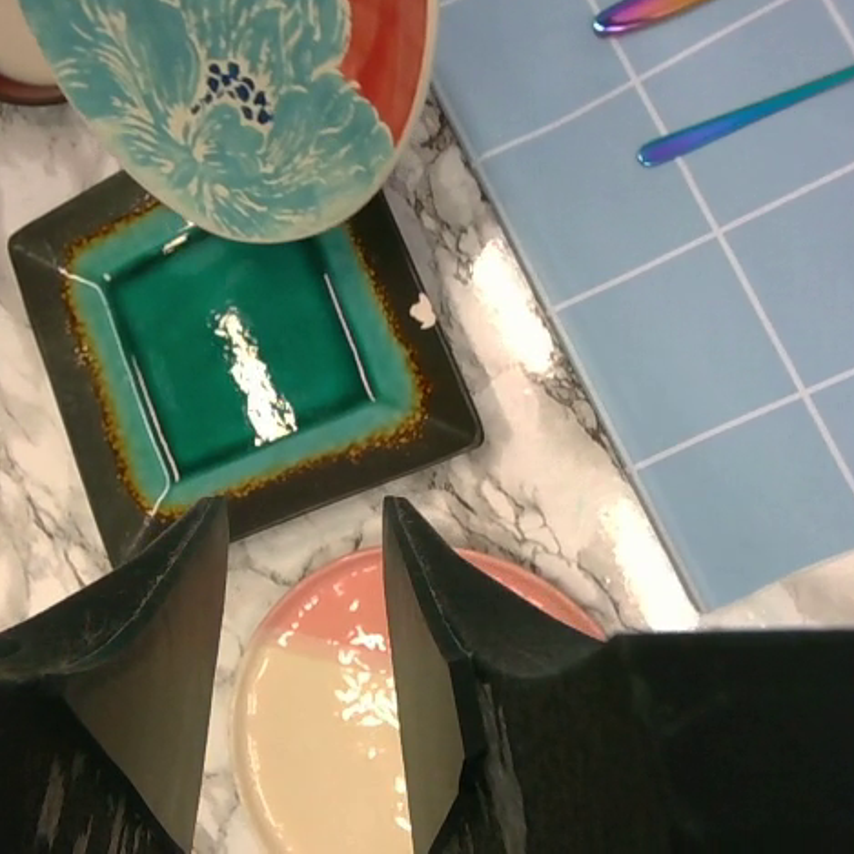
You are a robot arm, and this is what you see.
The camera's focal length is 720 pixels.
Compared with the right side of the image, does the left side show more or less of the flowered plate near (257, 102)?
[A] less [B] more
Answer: B
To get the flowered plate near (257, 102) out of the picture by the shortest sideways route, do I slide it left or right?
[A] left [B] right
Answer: A
